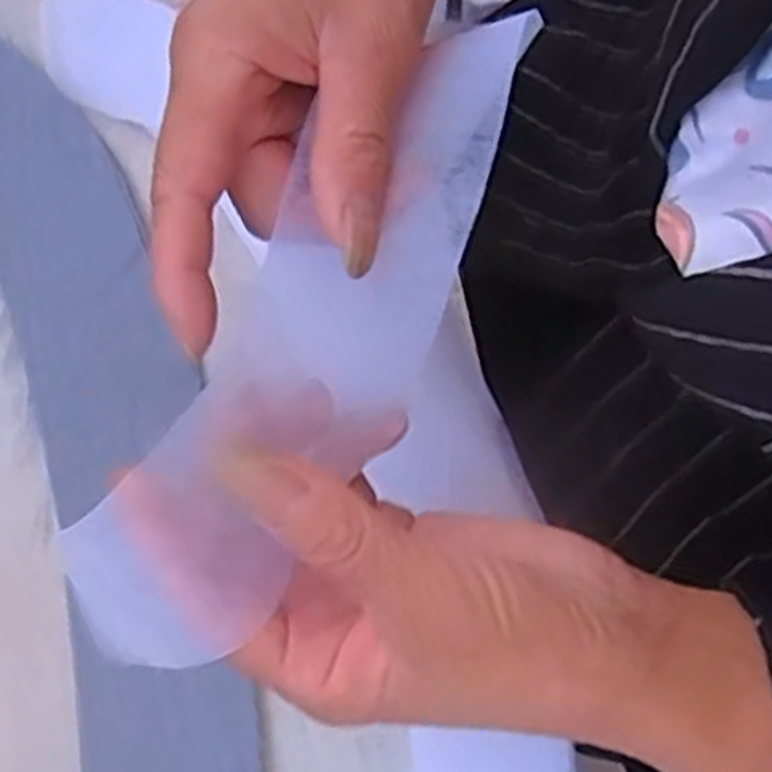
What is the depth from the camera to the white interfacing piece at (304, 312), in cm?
24.8
